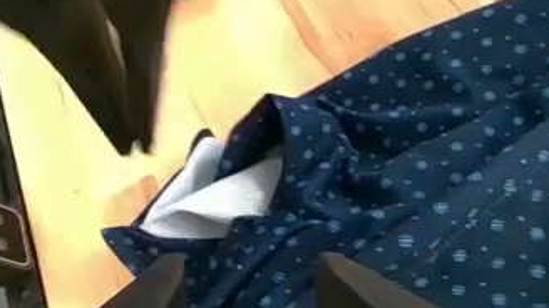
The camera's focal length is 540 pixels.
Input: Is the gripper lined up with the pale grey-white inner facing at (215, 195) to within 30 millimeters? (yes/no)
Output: No.
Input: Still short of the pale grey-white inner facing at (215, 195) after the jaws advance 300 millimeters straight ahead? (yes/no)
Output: No.
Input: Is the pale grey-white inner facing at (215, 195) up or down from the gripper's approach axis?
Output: Down.
